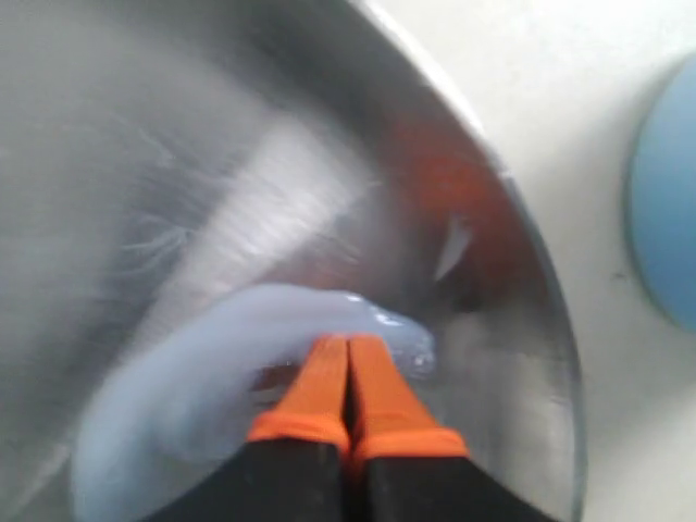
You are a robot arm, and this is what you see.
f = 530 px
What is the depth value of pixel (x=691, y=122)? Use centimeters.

12.2

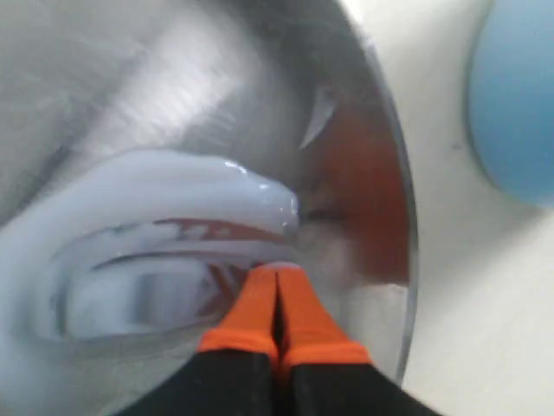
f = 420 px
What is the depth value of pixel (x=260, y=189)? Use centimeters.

11.4

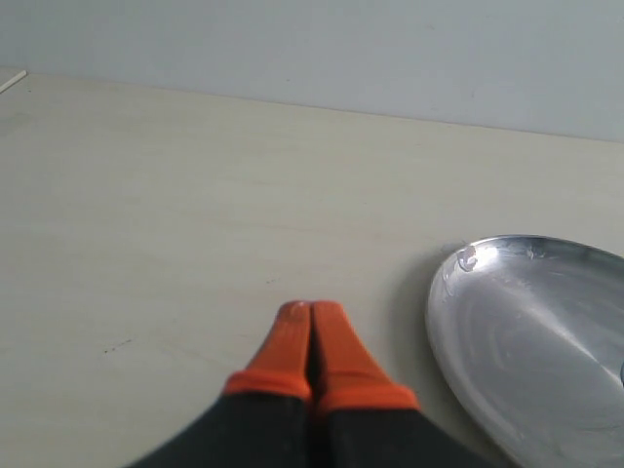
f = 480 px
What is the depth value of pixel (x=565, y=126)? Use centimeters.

67.1

